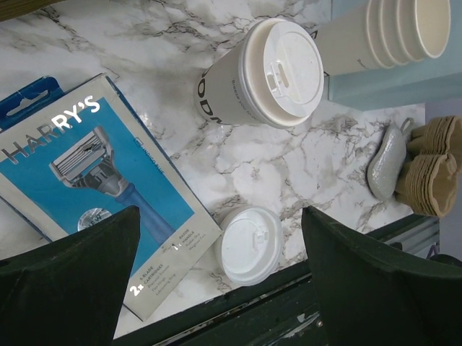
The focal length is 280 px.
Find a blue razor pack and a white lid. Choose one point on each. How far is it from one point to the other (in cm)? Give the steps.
Blue razor pack: at (81, 158), depth: about 22.2 cm
White lid: at (249, 246), depth: about 33.8 cm
Gap in the image plane: about 17.1 cm
Depth gap = 33.8 - 22.2 = 11.6 cm
Straight-line distance = sqrt(gap in the image plane^2 + depth gap^2) = sqrt(17.1^2 + 11.6^2) = 20.7 cm
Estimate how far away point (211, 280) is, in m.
0.333
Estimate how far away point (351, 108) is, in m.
0.489
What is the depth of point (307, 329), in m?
0.435
